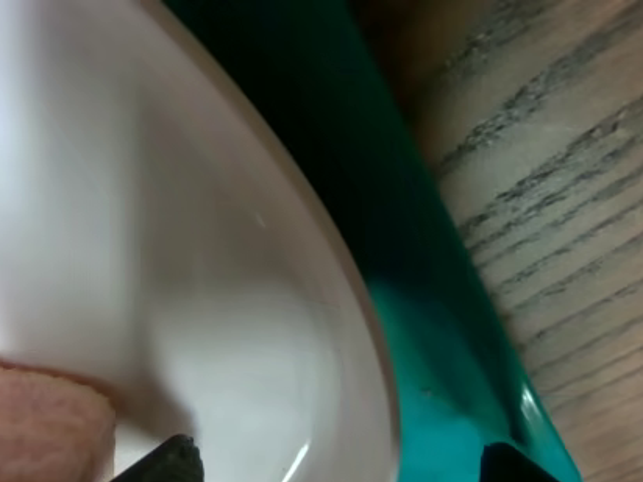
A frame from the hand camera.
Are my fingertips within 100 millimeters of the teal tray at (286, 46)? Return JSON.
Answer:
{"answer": true}
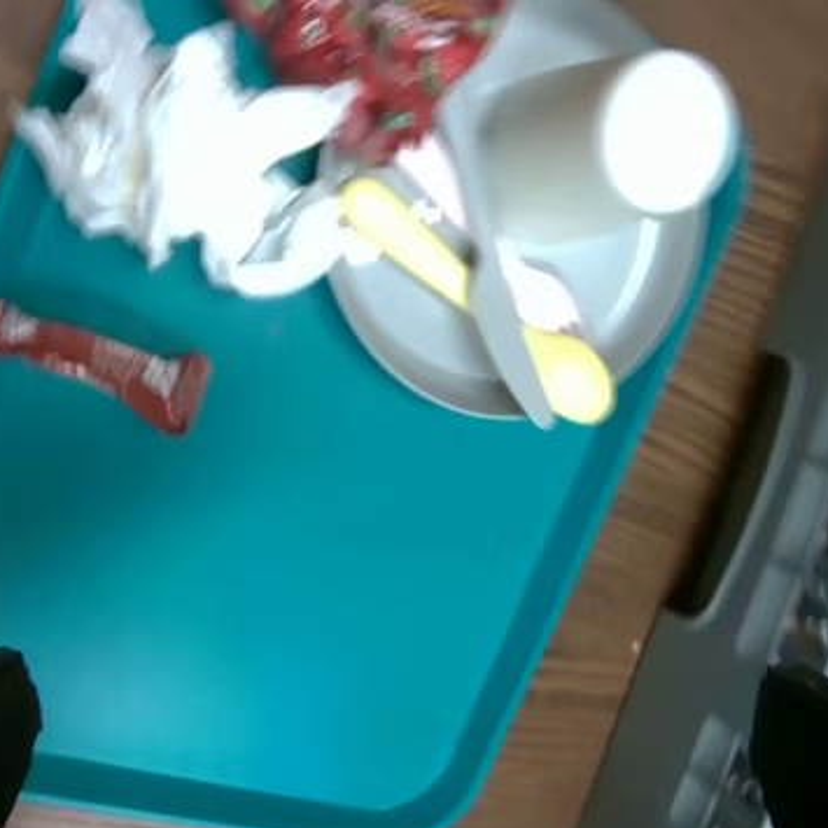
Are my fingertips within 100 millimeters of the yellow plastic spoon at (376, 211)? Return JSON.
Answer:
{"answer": false}
